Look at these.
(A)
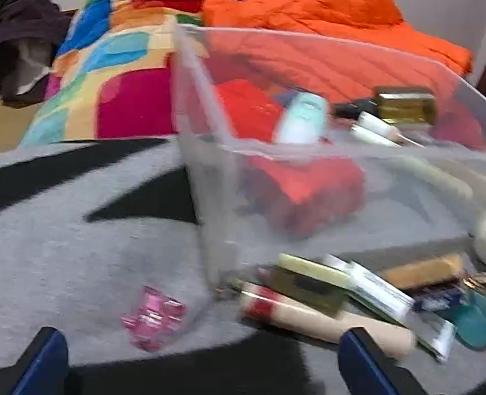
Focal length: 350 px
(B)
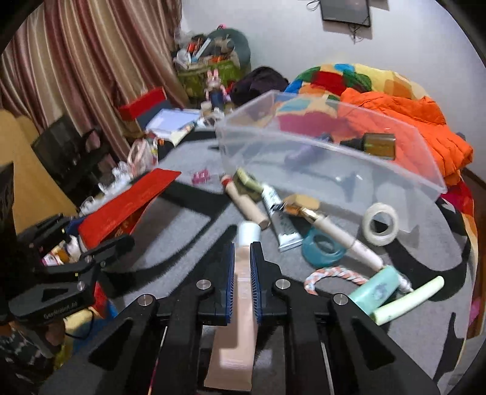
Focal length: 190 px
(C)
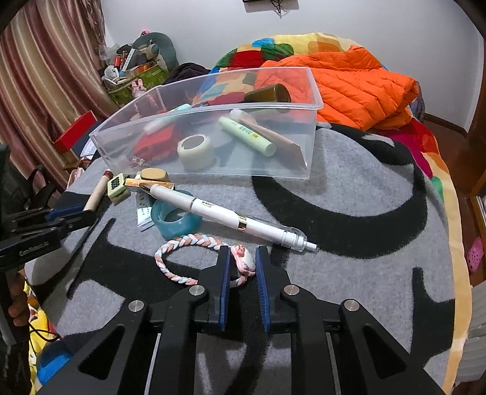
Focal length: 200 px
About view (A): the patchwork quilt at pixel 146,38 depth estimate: 0.558m
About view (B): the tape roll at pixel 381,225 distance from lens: 0.161m
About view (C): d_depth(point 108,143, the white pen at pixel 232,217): 0.056m
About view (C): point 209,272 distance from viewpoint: 0.091m
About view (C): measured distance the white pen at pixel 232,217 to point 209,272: 0.047m
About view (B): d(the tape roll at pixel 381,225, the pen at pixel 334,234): 0.084m
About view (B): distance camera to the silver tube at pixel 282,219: 0.176m
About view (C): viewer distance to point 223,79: 0.252m
